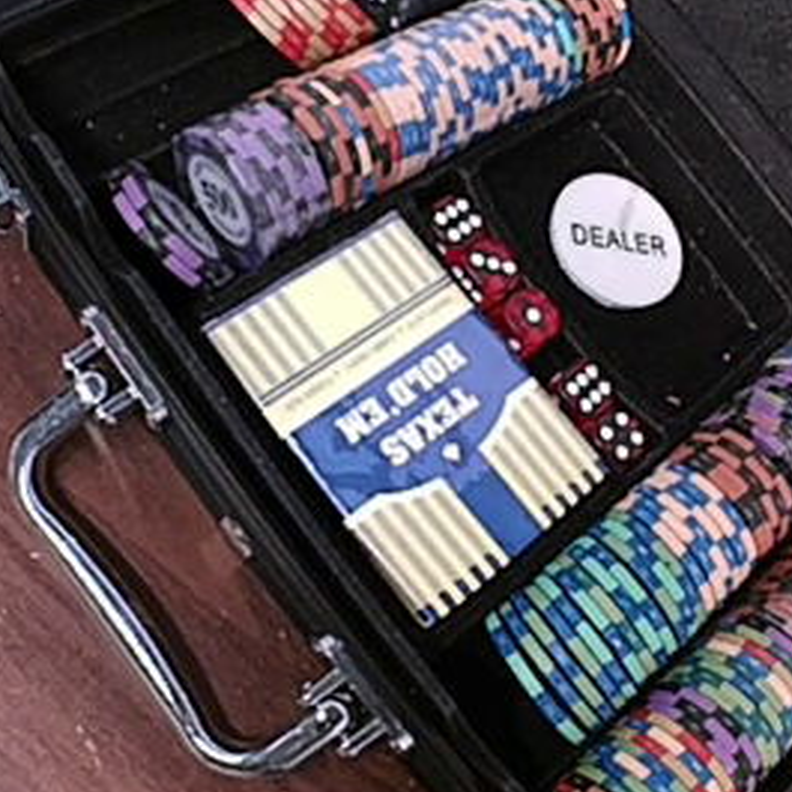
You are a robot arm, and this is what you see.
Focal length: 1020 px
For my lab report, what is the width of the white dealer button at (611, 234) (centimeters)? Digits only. 4.7
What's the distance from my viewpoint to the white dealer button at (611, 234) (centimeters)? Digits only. 31.7
